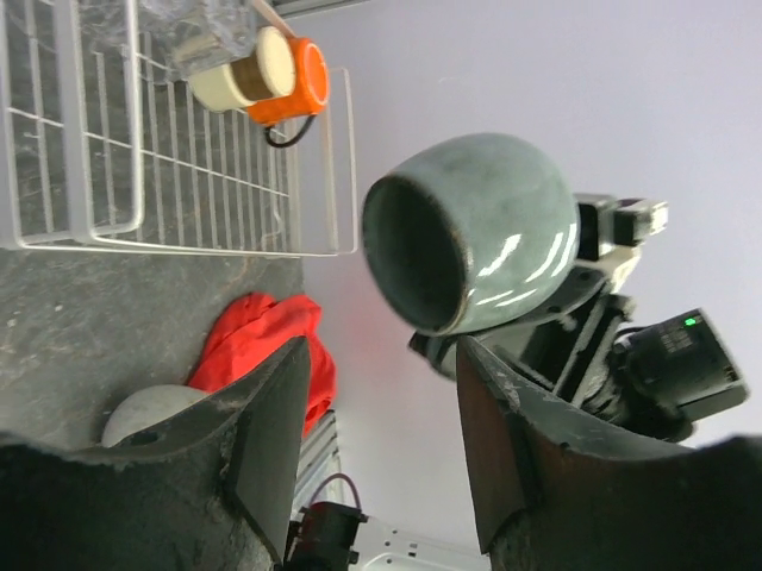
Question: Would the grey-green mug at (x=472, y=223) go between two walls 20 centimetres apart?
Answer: yes

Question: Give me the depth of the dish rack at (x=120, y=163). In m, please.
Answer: 0.422 metres

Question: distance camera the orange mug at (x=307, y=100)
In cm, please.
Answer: 53.3 centimetres

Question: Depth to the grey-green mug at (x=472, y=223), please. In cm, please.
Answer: 19.2 centimetres

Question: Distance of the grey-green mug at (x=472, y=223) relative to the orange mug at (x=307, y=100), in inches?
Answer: 16.1 inches

